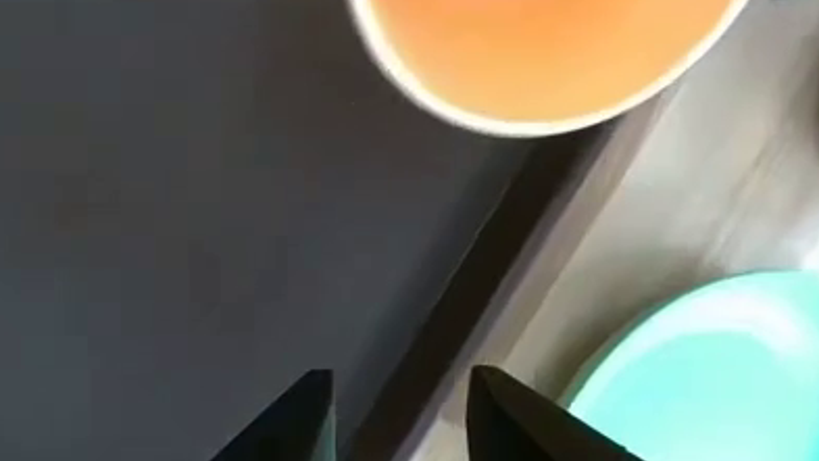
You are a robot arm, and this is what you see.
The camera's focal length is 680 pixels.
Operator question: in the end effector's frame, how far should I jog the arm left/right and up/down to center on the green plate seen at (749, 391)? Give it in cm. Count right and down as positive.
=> +22.6, +13.7
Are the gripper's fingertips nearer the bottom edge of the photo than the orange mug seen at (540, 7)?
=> yes
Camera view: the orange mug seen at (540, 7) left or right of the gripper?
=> right
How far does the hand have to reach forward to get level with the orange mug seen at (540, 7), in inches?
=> 3.4
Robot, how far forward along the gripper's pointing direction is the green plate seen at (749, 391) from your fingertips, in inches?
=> 9.4
